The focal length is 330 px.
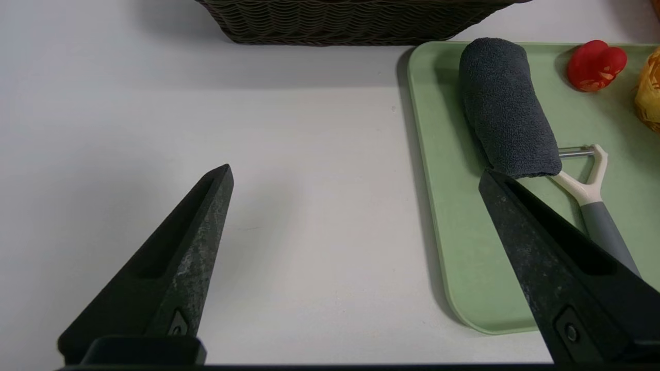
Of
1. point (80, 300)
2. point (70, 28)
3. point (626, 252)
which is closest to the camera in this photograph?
point (80, 300)

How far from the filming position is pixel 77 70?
293mm

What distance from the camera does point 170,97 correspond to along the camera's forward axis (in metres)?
0.29

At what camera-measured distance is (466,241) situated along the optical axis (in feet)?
0.91

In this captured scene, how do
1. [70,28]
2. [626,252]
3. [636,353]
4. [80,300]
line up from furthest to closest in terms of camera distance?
[70,28] > [626,252] > [80,300] > [636,353]

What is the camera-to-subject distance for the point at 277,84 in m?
0.31

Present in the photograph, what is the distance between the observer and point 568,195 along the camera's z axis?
30.2cm

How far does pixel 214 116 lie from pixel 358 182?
0.14 m

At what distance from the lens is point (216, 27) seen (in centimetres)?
32.3

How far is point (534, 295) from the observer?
9.0cm

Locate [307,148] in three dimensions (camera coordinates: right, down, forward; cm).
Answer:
(-1.9, -3.4, 29.2)

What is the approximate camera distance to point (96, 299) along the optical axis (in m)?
0.07

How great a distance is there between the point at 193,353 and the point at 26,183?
11.70 inches

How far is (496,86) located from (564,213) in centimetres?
13.1

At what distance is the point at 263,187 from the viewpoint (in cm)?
27.7

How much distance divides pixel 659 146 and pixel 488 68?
20.9 cm

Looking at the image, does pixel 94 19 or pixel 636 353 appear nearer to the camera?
pixel 636 353

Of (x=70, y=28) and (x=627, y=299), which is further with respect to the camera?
(x=70, y=28)

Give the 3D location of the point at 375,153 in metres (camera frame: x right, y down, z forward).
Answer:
(0.041, -0.030, 0.297)

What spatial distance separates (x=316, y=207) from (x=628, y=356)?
22.5 centimetres

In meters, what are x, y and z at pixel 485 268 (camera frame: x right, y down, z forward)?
(0.129, 0.067, 0.273)

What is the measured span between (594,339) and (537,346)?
0.24 metres

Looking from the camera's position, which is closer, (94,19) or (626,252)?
(626,252)
